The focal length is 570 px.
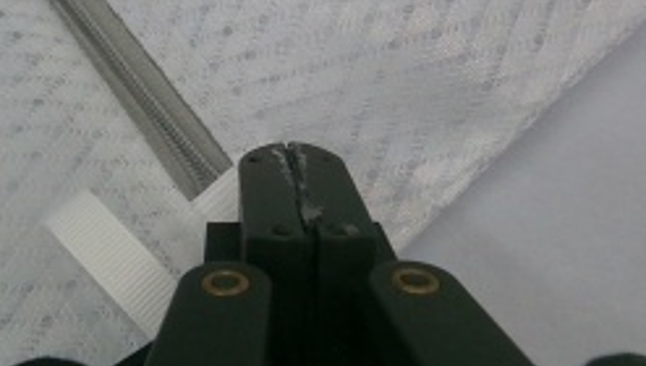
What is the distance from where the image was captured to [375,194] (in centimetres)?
9.7

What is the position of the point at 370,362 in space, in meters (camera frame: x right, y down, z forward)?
(0.006, 0.022, 0.073)

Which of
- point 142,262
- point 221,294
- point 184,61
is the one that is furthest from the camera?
point 184,61

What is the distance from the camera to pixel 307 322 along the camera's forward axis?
77mm

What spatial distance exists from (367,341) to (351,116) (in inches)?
1.69

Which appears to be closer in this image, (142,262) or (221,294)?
(221,294)

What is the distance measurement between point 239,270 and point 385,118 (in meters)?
0.043

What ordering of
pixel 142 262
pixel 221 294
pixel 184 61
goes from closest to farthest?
pixel 221 294, pixel 142 262, pixel 184 61

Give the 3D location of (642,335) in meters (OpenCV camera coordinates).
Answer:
(0.055, 0.027, 0.106)

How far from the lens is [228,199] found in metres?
0.096

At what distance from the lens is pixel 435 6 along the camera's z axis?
12.6 centimetres

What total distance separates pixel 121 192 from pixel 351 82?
0.150ft

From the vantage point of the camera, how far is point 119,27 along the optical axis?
11.4 centimetres

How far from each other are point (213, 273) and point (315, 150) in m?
0.032

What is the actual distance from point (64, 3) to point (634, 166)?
12.1 centimetres

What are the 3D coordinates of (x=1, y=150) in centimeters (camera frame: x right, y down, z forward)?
(-5.8, -0.6, 9.6)

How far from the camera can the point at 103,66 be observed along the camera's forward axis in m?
0.109

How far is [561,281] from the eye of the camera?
0.109 meters

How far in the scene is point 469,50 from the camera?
0.122 m

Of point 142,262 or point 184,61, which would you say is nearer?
point 142,262

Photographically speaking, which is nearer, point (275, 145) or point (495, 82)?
point (275, 145)

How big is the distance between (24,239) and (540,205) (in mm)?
94

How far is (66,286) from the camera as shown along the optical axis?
0.090 metres
